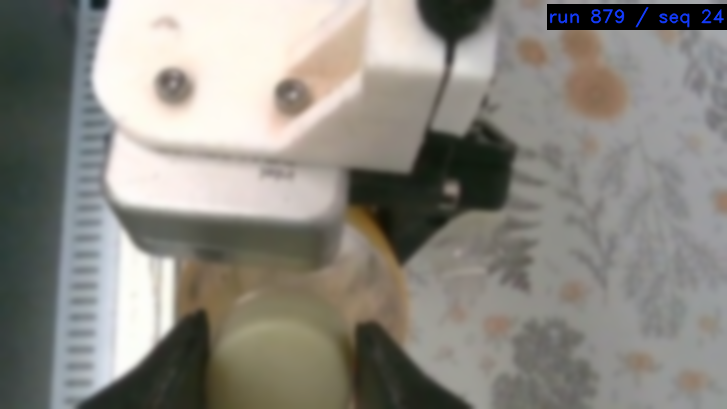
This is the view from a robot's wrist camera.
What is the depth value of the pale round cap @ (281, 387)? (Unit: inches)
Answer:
5.3 inches or so.
